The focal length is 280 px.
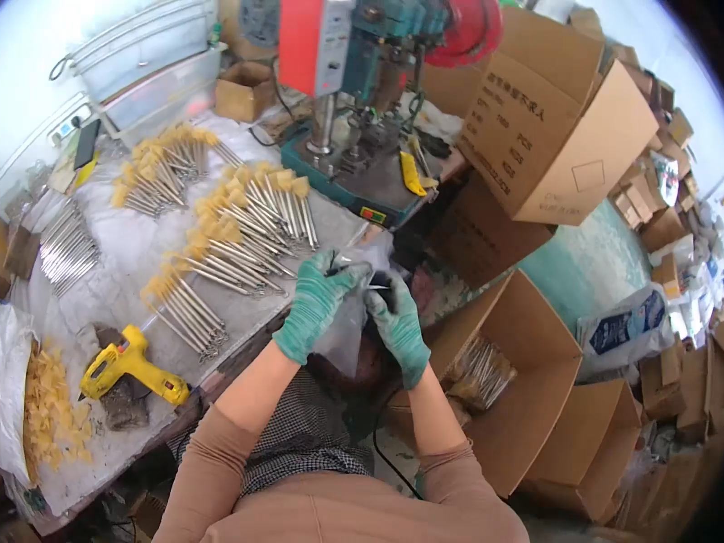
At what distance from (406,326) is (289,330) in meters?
0.151

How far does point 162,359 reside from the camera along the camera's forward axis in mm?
373

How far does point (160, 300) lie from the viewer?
397mm

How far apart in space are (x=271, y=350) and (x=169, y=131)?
67.7 cm

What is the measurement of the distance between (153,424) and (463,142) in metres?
0.986

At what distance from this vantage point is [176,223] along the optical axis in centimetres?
48.8

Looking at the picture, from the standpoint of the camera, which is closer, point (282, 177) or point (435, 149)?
point (282, 177)

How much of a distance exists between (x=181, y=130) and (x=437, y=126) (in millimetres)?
731

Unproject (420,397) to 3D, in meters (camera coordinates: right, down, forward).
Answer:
(0.085, 0.174, 0.358)

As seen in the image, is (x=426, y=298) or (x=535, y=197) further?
(x=426, y=298)

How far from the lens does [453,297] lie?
42.95 inches

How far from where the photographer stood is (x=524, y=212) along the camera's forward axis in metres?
0.597

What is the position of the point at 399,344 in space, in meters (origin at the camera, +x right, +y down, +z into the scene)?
(0.050, 0.095, 0.354)

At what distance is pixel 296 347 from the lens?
0.304m

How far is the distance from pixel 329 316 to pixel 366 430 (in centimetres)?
68.9

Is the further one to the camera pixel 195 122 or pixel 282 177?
pixel 195 122

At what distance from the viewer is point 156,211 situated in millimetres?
479

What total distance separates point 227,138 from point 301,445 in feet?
2.459

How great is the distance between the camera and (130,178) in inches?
18.67

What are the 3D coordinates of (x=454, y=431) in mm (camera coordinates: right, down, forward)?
(142, 230, 345)

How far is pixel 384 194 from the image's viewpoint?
0.556 meters
